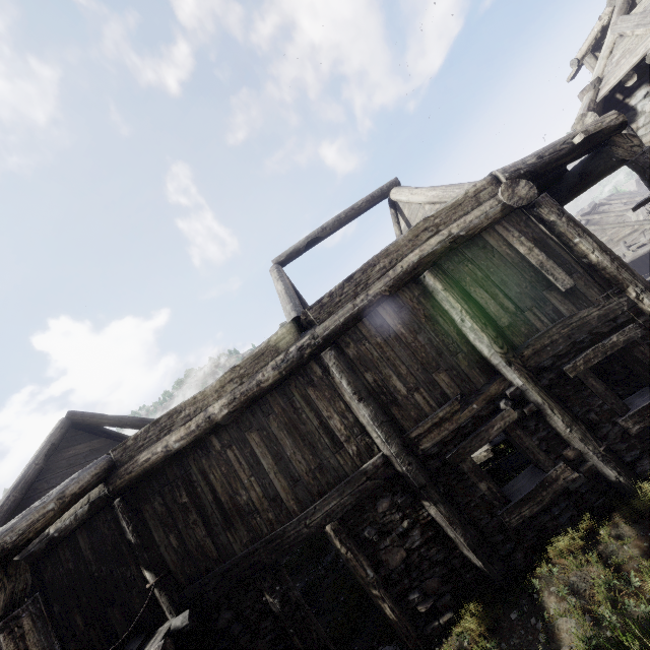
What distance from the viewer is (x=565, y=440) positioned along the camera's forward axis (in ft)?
17.4

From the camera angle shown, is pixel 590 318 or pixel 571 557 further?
pixel 590 318

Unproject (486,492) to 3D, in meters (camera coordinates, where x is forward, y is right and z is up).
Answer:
(5.32, 2.65, -2.74)

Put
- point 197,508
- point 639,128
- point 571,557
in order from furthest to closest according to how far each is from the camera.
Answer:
1. point 639,128
2. point 197,508
3. point 571,557

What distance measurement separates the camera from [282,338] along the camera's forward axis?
6227mm

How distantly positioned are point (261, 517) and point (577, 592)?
4745 millimetres

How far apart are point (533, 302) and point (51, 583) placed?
10257 mm

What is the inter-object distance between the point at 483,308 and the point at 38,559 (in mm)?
9501

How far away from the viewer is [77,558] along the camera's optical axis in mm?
6082

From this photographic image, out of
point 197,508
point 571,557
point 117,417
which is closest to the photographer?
point 571,557

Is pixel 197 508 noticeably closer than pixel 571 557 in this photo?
No

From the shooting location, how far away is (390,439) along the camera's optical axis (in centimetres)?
555

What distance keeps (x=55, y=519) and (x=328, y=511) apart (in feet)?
13.8

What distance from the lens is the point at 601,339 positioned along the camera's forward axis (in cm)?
549

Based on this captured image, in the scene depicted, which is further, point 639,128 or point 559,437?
point 639,128

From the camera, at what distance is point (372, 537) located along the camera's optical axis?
17.8ft

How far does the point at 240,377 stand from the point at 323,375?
5.26 ft

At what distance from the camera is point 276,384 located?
20.0ft

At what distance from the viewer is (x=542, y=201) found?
5.80 meters

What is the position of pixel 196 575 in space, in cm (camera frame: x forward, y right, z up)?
(579, -229, -446)

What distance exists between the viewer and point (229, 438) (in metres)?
6.11

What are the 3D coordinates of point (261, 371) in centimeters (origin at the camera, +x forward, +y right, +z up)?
(616, -120, -88)

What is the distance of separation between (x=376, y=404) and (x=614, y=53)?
11378mm
